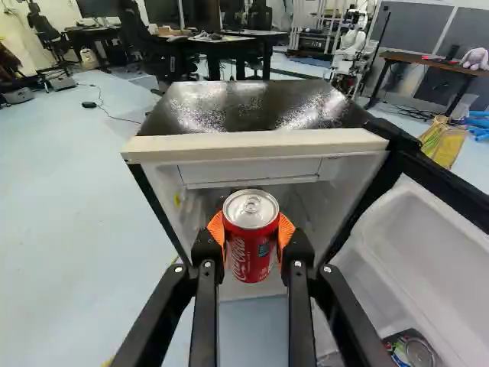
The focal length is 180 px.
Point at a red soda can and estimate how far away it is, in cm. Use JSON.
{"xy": [250, 241], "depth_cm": 14.6}
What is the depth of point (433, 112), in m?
2.495
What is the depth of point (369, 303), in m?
0.370
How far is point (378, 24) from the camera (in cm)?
214.0
